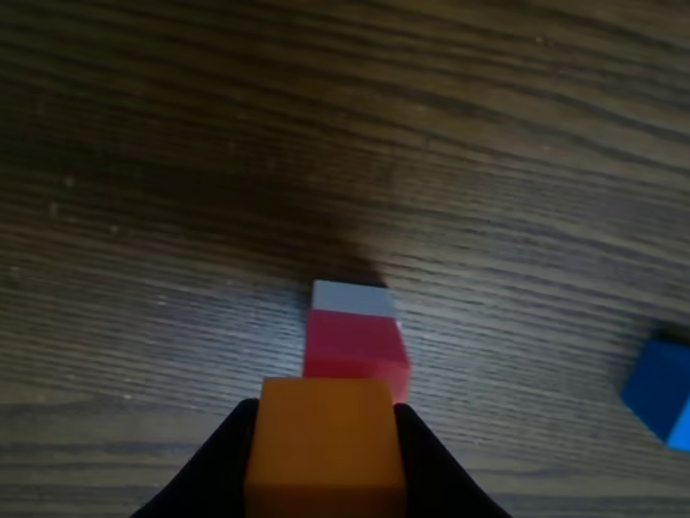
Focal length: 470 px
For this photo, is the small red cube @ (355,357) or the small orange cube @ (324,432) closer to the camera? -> small orange cube
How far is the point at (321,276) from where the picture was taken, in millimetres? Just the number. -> 159
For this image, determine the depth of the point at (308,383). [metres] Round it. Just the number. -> 0.09
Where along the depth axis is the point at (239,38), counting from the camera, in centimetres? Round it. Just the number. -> 14
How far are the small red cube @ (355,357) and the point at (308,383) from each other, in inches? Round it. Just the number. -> 1
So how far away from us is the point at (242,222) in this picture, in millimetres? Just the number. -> 152
